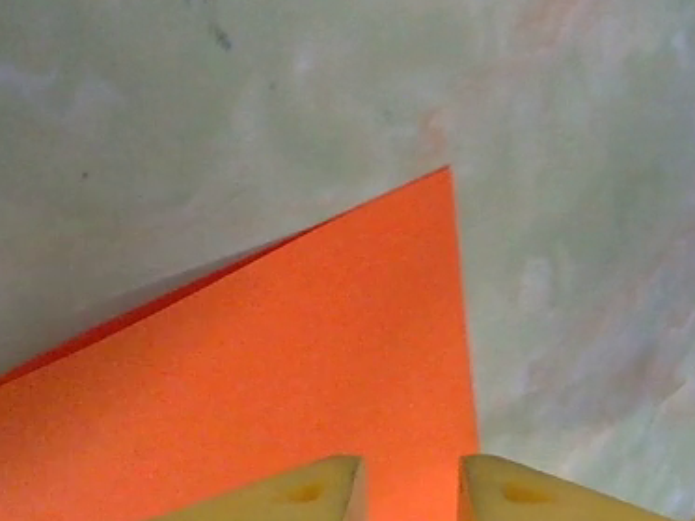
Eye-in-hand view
> Is point (595, 300) more remote from the camera than point (211, 360)? Yes or no?
Yes.
> Is point (295, 512) more remote from the camera than point (125, 345)? Yes or no?
No.
> Is the paper at (254, 367) more remote from the camera than point (41, 131)? Yes or no?
Yes.
> distance camera point (535, 255)
(Unit: cm)
18.0 centimetres.
> Please compute the straight-line distance between point (125, 345) and the paper at (254, 367). (Unit: cm)
2.5 centimetres.
> Give me the depth of point (610, 21). (Unit: cm)
17.8 centimetres.
> I'd like to know the distance between point (595, 300) and point (295, 512). (Unit: cm)
15.1 centimetres.
> Judging from the image, how far is point (211, 360) from point (41, 131) (cm)?
4.6 centimetres.
